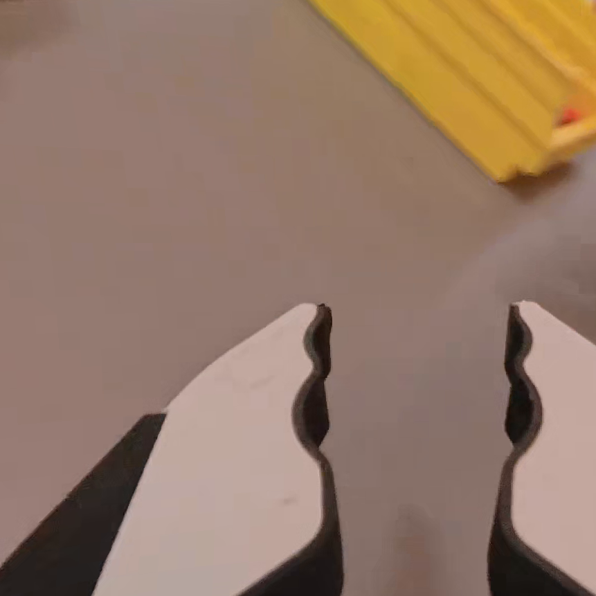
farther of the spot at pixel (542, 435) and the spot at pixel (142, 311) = The spot at pixel (142, 311)
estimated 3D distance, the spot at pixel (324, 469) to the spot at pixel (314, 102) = 386 millimeters
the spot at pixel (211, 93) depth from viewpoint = 394 millimeters
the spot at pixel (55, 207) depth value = 294 millimeters
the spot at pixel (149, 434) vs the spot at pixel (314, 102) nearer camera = The spot at pixel (149, 434)
